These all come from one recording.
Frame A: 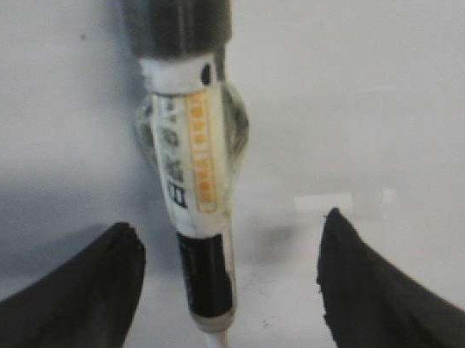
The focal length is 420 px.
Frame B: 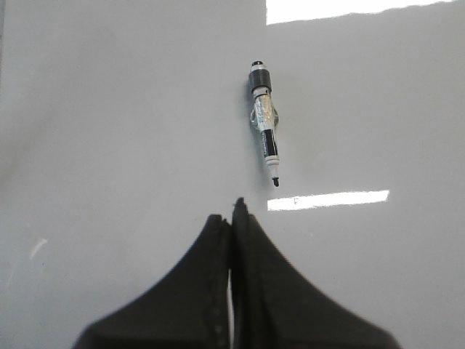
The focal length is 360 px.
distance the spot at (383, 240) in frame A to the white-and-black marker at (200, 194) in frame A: 85 mm.
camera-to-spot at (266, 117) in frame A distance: 124 mm.
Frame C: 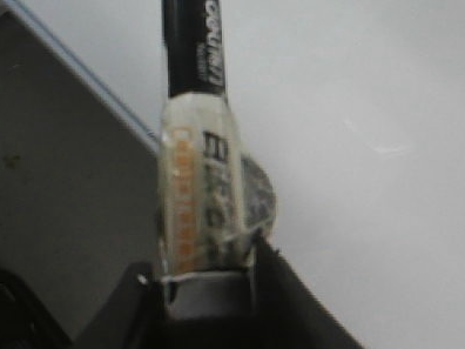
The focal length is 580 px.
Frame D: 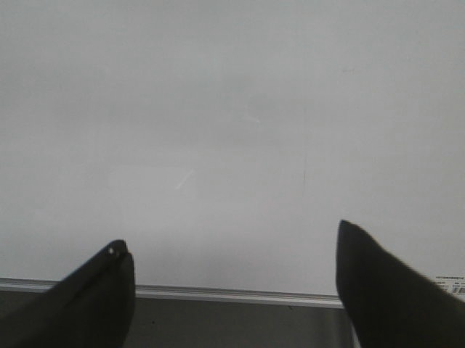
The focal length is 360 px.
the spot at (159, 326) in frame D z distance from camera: 998 mm.
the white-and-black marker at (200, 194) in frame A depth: 103 mm.
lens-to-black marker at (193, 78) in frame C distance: 127 mm.
